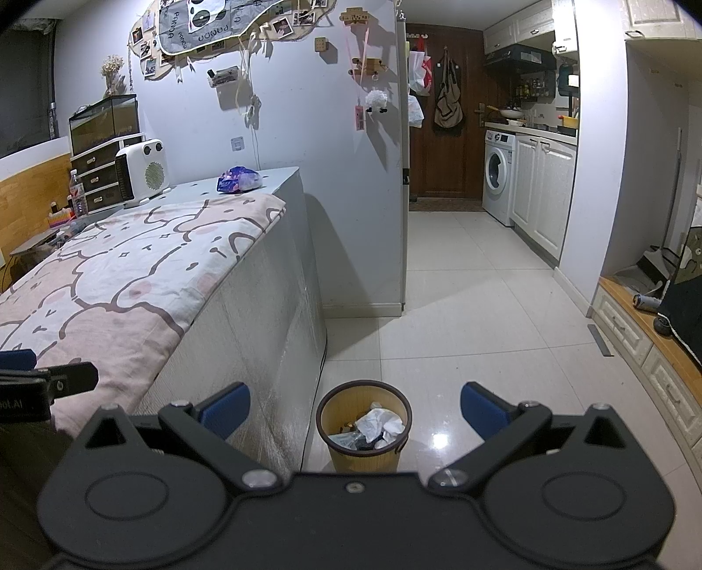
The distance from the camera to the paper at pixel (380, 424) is 0.84 meters.
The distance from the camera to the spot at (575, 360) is 1.24 meters.
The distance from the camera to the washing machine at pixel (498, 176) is 2.60 meters.
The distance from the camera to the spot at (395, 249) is 1.44 meters.
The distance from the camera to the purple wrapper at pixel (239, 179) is 0.85 meters.
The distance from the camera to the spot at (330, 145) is 1.19 meters.
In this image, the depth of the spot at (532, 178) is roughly 2.04 meters.
